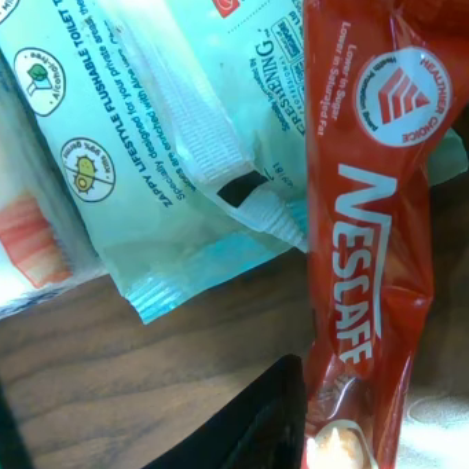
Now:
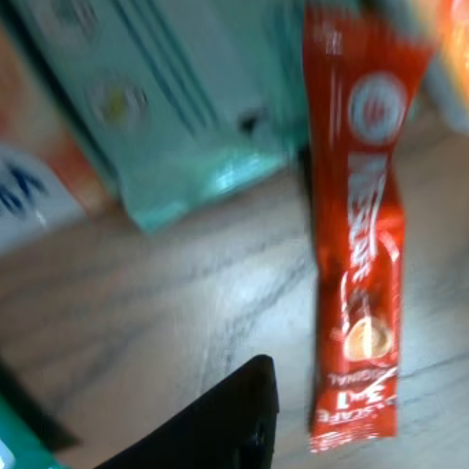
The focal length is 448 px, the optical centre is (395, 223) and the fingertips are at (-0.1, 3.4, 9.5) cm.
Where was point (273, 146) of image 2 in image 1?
[273, 217]
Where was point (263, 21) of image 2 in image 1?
[251, 61]
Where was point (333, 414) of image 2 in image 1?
out of view
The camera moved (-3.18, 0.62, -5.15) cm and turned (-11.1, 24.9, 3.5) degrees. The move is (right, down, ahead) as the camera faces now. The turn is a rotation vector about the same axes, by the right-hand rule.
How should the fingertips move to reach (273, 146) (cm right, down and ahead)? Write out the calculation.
In image 1: (273, 217)
Lens distortion: small
Corrected for the turn = (273, 217) rotated by (11.1, -24.9, -3.5) degrees = (7, 131)
Shift in x = 7 − 273 = -266 px
Pixels from centre = 7 − 395 = -388 px
Depth = (focal length × move right − pixels from centre × move ahead) / shift = (448 × (-3.18) − (-388) × (-5.15)) / (-266) = (-1424.64 − 1998.2) / (-266) = -3422.84 / (-266) = 12.9 cm
Right of the camera = (x − centre x) × depth / focal length = (273 − 395) × 12.9 / 448 = -3.5 cm
Down from the camera = (y − centre y) × depth / focal length = (146 − 223) × 12.9 / 448 = -2.2 cm
Offset = (right, down, depth) − fingertips = (-3.5, -2.2, 12.9) − (-0.1, 3.4, 9.5) = (-3.4, -5.6, 3.4) cm
Would closing now pinch that exact spot? no
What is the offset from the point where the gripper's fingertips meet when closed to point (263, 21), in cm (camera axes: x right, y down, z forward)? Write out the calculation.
In image 1: (251, 61)
Lens distortion: small
Corrected for the turn = (251, 61) rotated by (11.1, -24.9, -3.5) degrees = (-77, -101)
Shift in x = -77 − 263 = -340 px
Pixels from centre = -77 − 395 = -472 px
Depth = (focal length × move right − pixels from centre × move ahead) / shift = (448 × (-3.18) − (-472) × (-5.15)) / (-340) = (-1424.64 − 2430.8) / (-340) = -3855.44 / (-340) = 11.3 cm
Right of the camera = (x − centre x) × depth / focal length = (263 − 395) × 11.3 / 448 = -3.3 cm
Down from the camera = (y − centre y) × depth / focal length = (21 − 223) × 11.3 / 448 = -5.1 cm
Offset = (right, down, depth) − fingertips = (-3.3, -5.1, 11.3) − (-0.1, 3.4, 9.5) = (-3.2, -8.5, 1.8) cm
Would closing now pinch that exact spot? no
